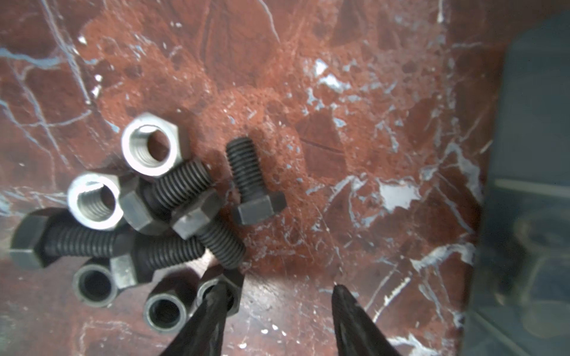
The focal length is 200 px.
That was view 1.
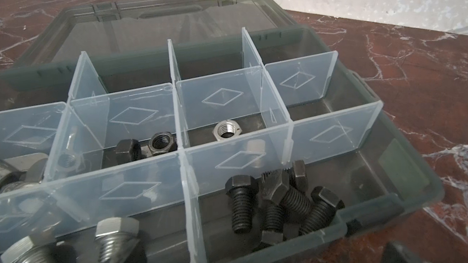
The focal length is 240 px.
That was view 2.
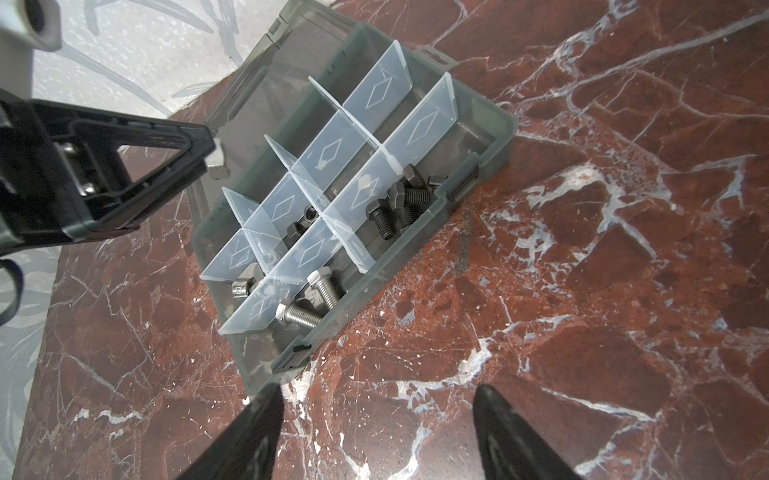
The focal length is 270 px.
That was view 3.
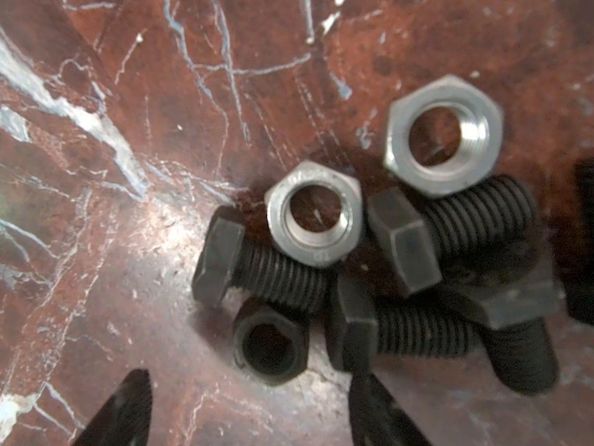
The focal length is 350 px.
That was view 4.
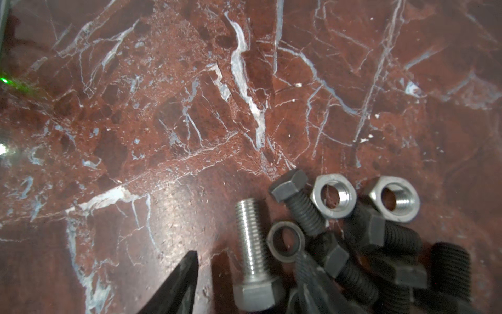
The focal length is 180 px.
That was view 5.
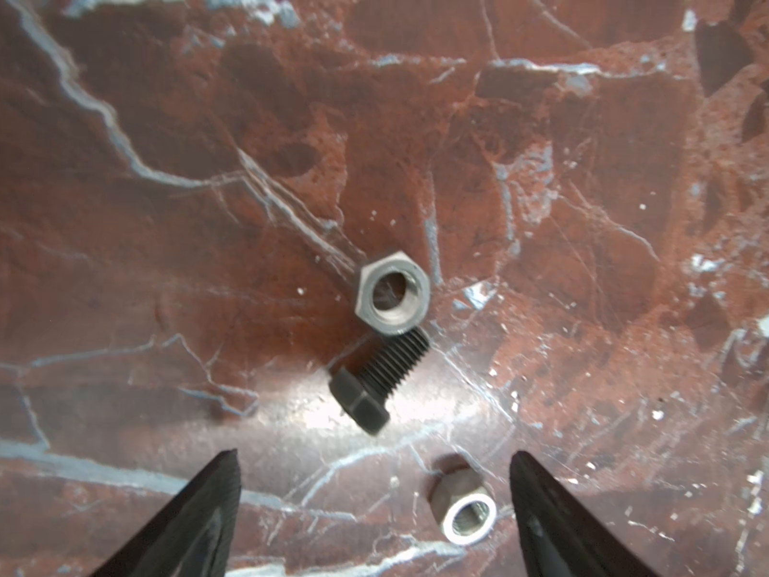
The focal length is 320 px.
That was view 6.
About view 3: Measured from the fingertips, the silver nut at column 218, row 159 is 18 centimetres away.
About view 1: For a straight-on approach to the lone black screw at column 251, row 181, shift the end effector 1 centimetre left and 5 centimetres up.
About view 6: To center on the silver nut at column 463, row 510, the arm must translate right.
